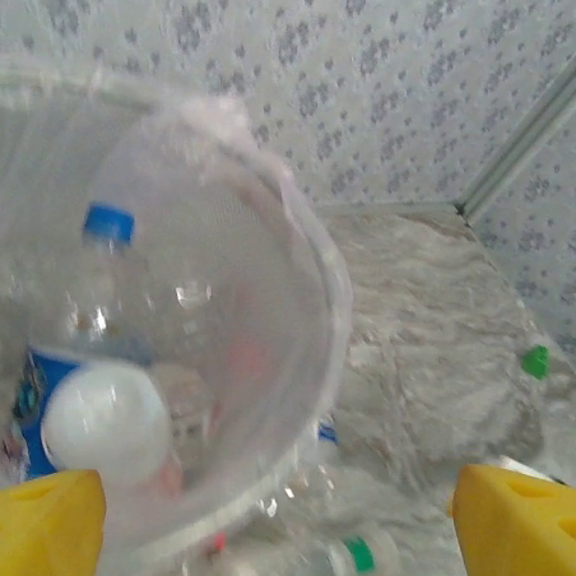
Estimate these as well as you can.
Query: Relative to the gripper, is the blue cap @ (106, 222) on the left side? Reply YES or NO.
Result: YES
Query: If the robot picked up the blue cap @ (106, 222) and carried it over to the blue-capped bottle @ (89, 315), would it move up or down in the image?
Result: down
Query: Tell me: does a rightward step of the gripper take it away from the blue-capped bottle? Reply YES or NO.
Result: YES
